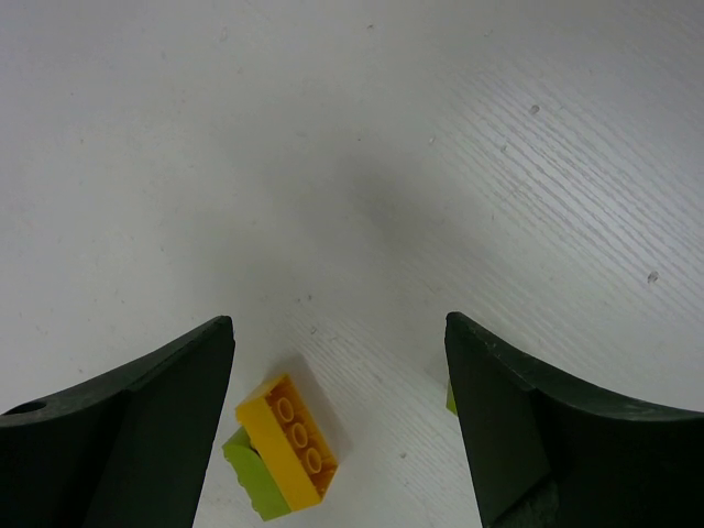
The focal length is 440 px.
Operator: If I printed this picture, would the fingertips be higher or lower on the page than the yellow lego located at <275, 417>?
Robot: higher
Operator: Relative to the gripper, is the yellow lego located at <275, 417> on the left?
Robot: yep
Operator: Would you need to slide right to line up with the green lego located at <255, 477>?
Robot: nope
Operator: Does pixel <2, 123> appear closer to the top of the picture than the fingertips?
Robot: yep
